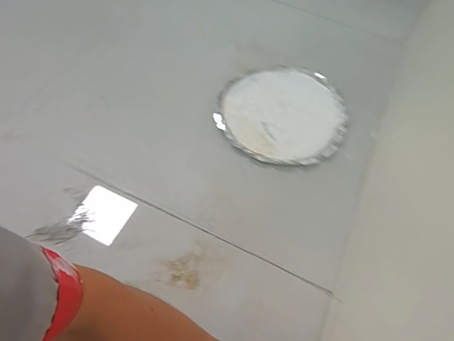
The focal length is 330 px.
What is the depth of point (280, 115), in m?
0.789
